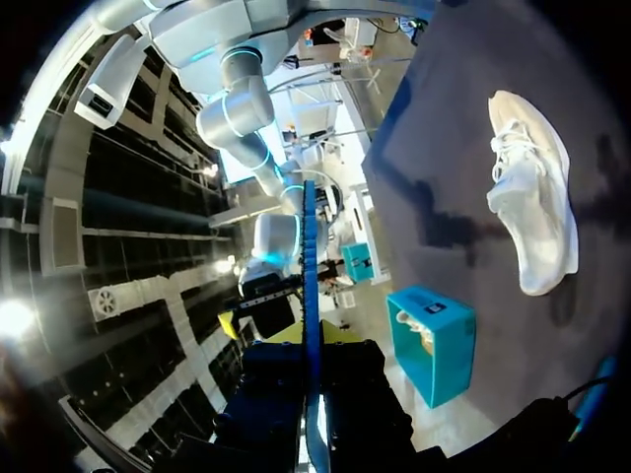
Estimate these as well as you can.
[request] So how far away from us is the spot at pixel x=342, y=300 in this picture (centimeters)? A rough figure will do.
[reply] 700 centimeters.
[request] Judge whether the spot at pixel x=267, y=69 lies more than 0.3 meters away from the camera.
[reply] Yes.
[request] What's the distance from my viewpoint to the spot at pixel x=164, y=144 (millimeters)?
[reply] 3956 millimeters.
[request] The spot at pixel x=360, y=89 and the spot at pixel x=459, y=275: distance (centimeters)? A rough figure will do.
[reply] 278 centimeters.
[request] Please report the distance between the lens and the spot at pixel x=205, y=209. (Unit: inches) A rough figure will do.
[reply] 229 inches.
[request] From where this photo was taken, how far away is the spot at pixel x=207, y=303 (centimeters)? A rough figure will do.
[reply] 538 centimeters.
